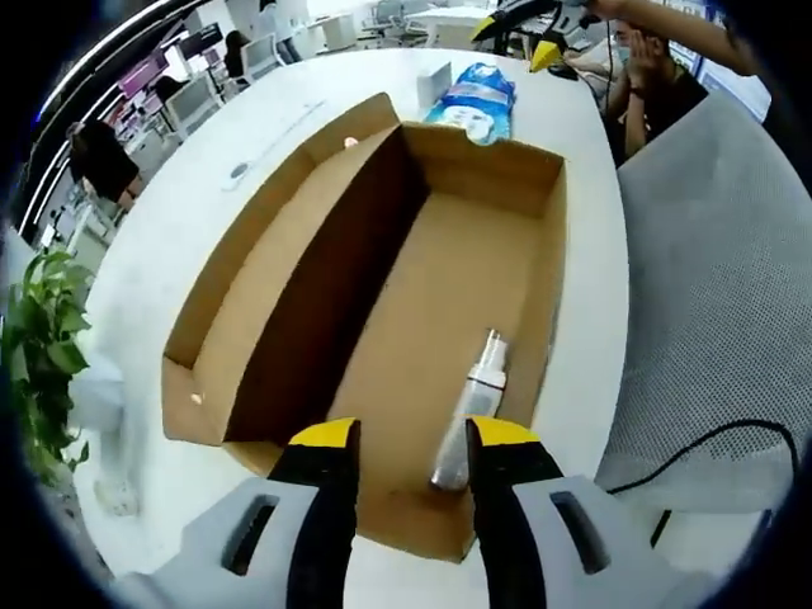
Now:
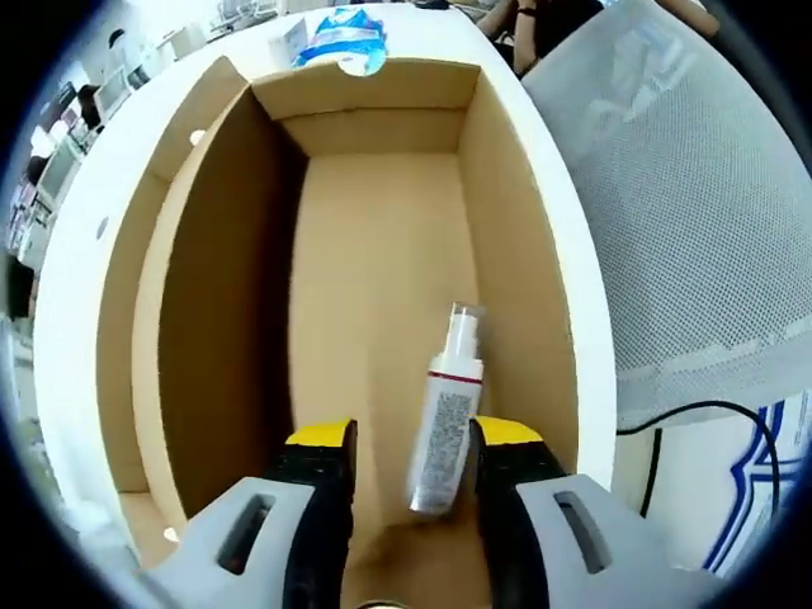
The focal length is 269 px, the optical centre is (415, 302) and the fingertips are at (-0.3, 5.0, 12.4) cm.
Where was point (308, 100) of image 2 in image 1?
[439, 149]
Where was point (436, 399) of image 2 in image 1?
[468, 398]
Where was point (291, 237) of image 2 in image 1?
[397, 250]
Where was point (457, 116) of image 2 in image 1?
[544, 192]
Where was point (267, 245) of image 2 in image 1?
[380, 244]
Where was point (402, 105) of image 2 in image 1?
[505, 174]
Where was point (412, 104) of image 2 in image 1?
[513, 174]
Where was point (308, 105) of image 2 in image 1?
[438, 152]
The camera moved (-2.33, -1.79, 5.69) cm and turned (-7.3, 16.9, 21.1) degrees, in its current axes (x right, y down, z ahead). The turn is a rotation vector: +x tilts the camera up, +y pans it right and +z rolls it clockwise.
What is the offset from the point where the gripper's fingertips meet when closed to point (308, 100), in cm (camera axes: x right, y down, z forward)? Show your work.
In image 1: (439, 149)
Lens distortion: too large to triangulate
Depth by eye ~ 13.1 cm
Right of the camera ~ -7.1 cm
Down from the camera ~ -13.4 cm
From the fingertips = (right, down, depth) - fingertips = (-7.1, -13.4, 13.1) - (-0.3, 5.0, 12.4) = (-6.8, -18.4, 0.7) cm
Would closing now pinch that exact spot? no
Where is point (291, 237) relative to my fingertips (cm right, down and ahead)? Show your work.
In image 1: (397, 250)
Lens distortion: small
Without the rotation = (397, 250) rotated by (7.3, -16.9, -21.1) degrees = (286, 235)
Parallax in x = 286 - 291 = -5 px, too small to triangulate
Depth by eye ~ 17.3 cm
Right of the camera ~ -8.9 cm
Down from the camera ~ -4.6 cm
From the fingertips = (right, down, depth) - fingertips = (-8.9, -4.6, 17.3) - (-0.3, 5.0, 12.4) = (-8.6, -9.6, 4.9) cm
Would closing now pinch that exact spot? no
